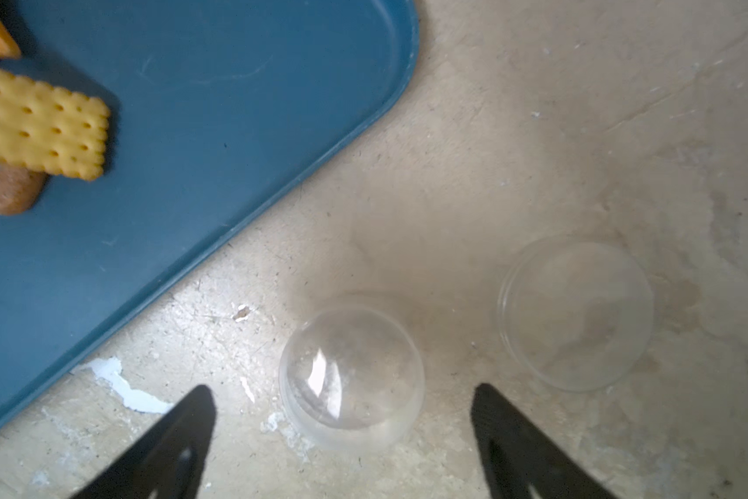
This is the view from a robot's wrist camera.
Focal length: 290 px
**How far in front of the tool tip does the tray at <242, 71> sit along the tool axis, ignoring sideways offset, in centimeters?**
8.4 centimeters

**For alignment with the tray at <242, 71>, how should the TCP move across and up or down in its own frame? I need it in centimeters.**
4.5 centimeters to the left and 9.0 centimeters up

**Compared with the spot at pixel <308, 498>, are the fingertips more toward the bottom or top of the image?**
top

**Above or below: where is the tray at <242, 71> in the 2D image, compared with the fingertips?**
above

